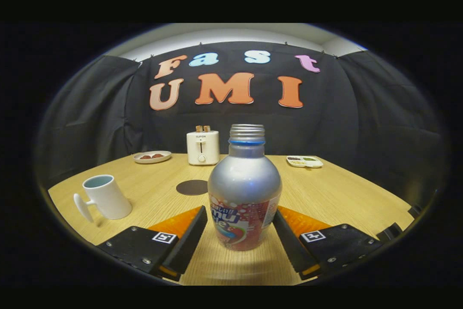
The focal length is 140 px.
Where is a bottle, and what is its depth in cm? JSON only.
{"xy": [244, 189], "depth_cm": 10.0}
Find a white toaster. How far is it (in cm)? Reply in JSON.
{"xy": [202, 147], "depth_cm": 56.8}
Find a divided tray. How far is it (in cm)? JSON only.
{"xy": [304, 161], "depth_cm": 58.4}
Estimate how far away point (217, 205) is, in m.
0.112
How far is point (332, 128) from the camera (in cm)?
69.9
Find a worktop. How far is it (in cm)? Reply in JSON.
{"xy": [342, 193], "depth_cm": 28.2}
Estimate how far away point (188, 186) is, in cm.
37.2
